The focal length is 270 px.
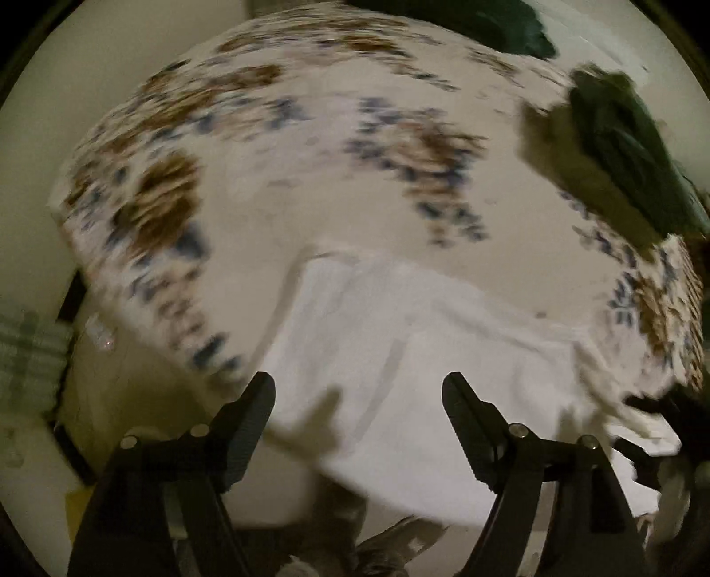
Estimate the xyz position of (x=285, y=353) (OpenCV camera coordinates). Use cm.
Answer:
(-6.3, 4.6, 22.8)

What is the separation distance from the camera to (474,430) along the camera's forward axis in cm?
8.3

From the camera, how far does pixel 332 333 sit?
0.769 ft

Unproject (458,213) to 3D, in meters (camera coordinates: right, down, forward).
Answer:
(0.107, -0.093, 0.265)

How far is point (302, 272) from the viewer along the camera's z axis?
24.6cm

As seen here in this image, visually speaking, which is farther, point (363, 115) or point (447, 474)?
point (363, 115)

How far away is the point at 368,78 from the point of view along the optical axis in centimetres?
35.9

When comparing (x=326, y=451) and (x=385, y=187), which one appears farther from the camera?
(x=385, y=187)

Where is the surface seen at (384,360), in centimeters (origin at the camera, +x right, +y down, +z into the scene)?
(2.4, 5.2, 23.3)

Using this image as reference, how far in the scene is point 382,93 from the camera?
339 millimetres

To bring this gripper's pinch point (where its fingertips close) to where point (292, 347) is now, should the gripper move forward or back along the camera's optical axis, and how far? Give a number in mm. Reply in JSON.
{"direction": "forward", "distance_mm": 99}

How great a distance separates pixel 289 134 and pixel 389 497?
1.397 feet

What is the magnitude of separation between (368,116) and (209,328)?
1.091ft

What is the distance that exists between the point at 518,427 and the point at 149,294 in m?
0.34

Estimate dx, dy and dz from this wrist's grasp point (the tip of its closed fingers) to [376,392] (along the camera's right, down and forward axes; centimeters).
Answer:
(1.7, 4.4, 9.5)

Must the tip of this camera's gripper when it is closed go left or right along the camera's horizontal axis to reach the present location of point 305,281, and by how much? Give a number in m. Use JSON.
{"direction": "left", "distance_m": 0.047}

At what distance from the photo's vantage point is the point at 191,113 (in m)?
0.33

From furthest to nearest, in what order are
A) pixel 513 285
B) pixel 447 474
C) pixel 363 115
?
pixel 363 115 → pixel 513 285 → pixel 447 474

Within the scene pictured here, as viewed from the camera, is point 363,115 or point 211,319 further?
point 363,115

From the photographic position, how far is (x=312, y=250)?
25.0cm

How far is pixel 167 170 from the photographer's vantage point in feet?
0.94

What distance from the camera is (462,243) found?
258 mm

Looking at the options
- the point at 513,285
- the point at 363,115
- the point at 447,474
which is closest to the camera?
the point at 447,474

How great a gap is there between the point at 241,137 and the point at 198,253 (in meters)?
0.18

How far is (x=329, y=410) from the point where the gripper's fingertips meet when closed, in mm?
110

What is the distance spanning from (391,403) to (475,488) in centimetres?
12.8

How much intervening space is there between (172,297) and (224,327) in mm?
76
